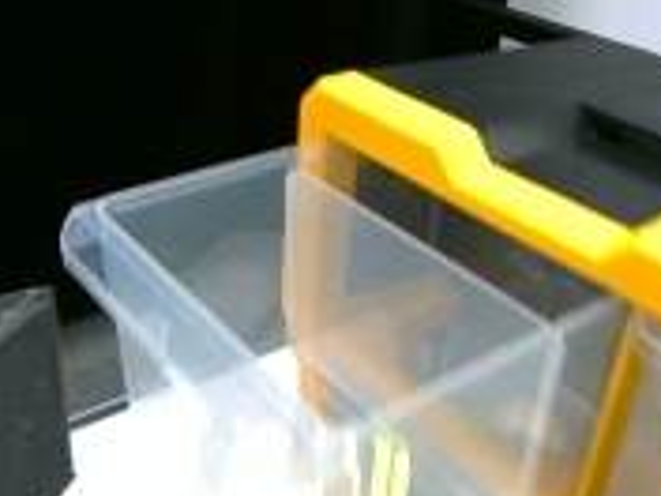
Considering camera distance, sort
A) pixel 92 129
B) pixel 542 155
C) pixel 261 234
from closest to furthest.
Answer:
1. pixel 542 155
2. pixel 261 234
3. pixel 92 129

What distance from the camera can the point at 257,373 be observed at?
17.4 centimetres

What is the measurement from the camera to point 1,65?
123.1 cm

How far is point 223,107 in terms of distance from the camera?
149.6 centimetres

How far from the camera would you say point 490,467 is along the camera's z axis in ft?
0.667

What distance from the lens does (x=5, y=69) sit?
123.7 centimetres

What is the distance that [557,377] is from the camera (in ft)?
0.663

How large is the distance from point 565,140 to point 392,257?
0.072 meters

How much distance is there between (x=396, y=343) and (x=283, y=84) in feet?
4.425

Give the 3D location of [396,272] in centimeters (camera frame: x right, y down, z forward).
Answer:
(2.0, 0.7, 24.2)

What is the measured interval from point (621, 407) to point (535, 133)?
8.9 cm

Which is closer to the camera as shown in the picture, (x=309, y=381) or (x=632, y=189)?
(x=632, y=189)

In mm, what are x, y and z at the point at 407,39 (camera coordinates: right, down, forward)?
(139, -369, 1453)

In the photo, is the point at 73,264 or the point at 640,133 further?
the point at 640,133

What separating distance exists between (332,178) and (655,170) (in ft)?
0.346

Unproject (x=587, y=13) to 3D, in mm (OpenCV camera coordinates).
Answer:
(494, -449, 1548)

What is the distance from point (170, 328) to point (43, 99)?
1.194 metres

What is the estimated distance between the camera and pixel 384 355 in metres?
0.258

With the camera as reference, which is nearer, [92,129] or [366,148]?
[366,148]

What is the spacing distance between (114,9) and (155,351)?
120.8 centimetres

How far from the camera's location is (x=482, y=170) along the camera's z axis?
238 mm

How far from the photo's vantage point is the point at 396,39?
4.765ft

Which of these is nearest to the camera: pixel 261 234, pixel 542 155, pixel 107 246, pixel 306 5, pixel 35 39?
pixel 107 246
